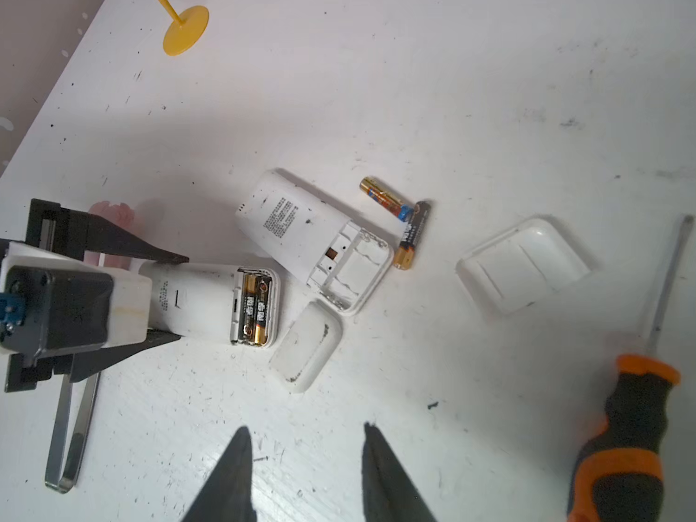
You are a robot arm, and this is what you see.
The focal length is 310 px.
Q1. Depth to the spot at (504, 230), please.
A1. 20.1 cm.

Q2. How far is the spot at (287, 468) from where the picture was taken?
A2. 19.1 cm.

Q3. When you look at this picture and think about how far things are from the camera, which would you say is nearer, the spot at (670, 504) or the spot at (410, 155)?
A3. The spot at (670, 504).

